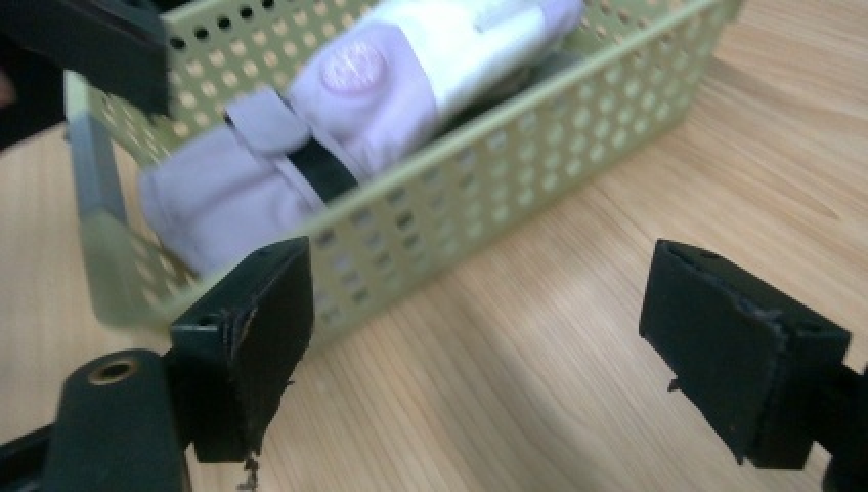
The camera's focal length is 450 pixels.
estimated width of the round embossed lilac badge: 29 mm
